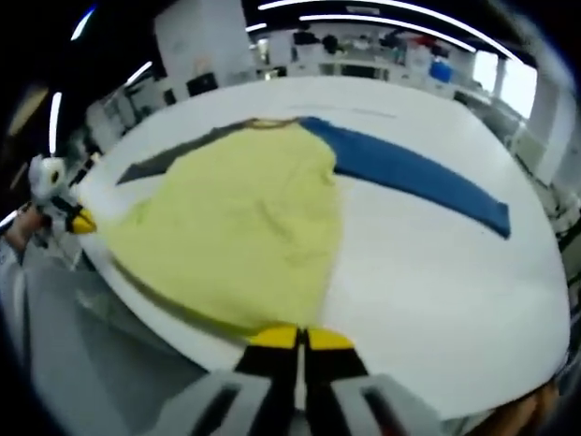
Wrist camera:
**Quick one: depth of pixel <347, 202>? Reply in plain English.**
It's roughly 232 mm from the lens.

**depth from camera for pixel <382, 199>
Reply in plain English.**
228 mm, roughly.

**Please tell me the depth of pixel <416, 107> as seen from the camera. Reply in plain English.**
It's 476 mm away.

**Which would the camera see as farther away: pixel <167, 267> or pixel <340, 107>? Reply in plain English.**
The farther one is pixel <340, 107>.

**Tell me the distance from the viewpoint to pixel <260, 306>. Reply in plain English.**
It's 147 mm away.

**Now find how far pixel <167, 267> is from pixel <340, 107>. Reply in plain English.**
Estimated: 531 mm.

